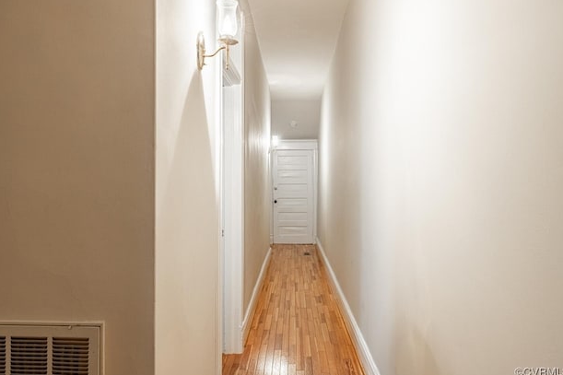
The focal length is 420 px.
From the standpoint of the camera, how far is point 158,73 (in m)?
1.22

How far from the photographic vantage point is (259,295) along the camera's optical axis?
4.51 metres

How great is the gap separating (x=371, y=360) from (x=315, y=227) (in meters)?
5.82

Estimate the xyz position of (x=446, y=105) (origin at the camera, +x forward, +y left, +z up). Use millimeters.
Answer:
(1341, -523, 260)

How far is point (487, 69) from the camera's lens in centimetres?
107

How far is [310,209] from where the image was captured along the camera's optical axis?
27.5 feet

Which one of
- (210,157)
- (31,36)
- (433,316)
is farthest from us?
(210,157)

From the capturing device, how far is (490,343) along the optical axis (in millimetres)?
1048

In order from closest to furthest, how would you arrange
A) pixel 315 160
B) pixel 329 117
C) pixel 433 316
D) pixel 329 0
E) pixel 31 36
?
1. pixel 31 36
2. pixel 433 316
3. pixel 329 0
4. pixel 329 117
5. pixel 315 160

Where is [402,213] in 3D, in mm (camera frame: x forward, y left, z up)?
(1866, -533, -114)

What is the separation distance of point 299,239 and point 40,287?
733 centimetres

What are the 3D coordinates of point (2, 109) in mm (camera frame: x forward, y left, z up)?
(1190, 795, 223)

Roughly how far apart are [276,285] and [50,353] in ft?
13.2

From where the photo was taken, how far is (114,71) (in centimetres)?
119

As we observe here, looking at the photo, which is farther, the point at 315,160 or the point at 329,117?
the point at 315,160

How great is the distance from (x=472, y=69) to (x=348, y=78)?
8.55 ft

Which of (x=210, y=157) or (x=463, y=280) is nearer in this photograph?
(x=463, y=280)

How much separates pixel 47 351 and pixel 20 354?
0.27ft

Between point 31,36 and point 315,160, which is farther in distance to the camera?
point 315,160

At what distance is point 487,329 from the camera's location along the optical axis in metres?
1.07

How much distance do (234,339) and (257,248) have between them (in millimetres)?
1575

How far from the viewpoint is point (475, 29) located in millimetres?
1128

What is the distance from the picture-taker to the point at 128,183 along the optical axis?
46.9 inches
